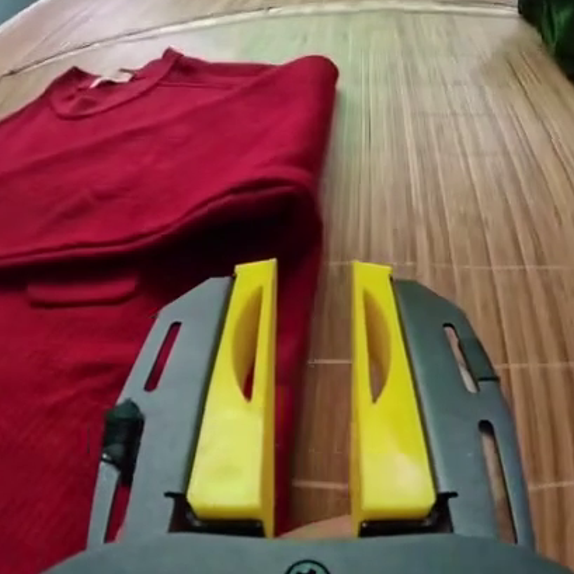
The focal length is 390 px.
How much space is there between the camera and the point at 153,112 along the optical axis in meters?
0.379

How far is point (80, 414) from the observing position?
214mm

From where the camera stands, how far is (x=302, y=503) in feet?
0.577

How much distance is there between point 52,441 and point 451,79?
461mm

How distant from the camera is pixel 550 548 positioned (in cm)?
13.7

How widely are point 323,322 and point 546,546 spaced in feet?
0.566

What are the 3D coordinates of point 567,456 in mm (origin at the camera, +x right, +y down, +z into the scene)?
(143, 89, 159)

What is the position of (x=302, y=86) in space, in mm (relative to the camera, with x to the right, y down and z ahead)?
(12, -183, 332)

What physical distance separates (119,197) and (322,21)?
374mm

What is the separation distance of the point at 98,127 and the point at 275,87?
0.661ft

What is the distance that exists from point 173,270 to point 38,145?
30.0 cm

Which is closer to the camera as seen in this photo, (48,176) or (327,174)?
(327,174)

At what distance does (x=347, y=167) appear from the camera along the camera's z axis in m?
0.300

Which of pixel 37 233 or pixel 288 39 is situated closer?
pixel 37 233

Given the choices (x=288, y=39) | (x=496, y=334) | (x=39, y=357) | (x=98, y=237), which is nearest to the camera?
(x=496, y=334)

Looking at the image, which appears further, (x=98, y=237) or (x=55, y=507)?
(x=98, y=237)

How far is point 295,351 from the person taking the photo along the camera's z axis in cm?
21.2

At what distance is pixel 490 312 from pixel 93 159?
37.0 centimetres

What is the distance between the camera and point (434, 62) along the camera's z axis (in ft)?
1.218

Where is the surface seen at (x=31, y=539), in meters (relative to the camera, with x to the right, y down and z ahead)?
(-0.152, 0.145, 0.174)

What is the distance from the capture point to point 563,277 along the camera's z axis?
0.704 ft

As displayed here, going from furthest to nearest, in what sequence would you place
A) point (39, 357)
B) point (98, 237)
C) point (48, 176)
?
1. point (48, 176)
2. point (98, 237)
3. point (39, 357)

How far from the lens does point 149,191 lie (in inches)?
12.04
